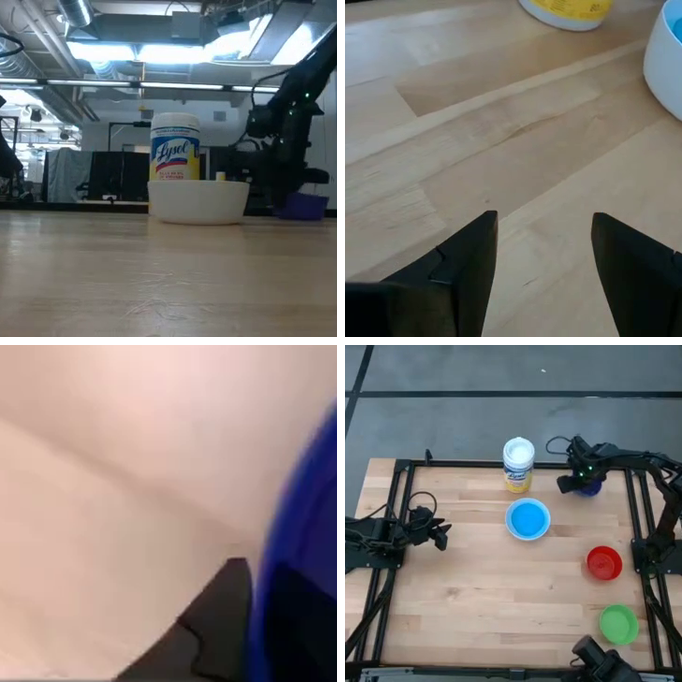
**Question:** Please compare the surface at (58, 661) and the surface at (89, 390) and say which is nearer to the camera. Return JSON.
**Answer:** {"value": "surface at (89, 390)"}

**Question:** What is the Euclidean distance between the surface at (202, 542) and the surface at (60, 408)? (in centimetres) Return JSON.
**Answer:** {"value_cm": 5.2}

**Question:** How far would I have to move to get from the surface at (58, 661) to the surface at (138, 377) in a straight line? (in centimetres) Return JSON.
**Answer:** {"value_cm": 8.7}

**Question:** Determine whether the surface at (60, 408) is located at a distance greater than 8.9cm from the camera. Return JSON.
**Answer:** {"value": true}

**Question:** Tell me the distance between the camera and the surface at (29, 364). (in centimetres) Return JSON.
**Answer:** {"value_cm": 13.5}

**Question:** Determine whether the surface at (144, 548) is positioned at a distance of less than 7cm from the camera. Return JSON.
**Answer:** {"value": false}

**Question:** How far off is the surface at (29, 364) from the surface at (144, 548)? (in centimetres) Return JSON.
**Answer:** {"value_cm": 5.8}

